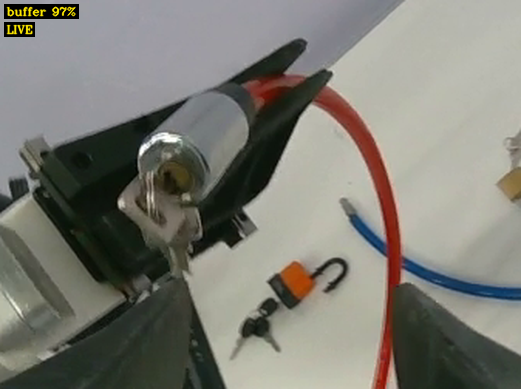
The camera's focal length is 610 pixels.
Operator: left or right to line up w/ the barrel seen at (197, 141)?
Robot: Left.
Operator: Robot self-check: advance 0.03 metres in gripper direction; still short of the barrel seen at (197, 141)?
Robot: Yep.
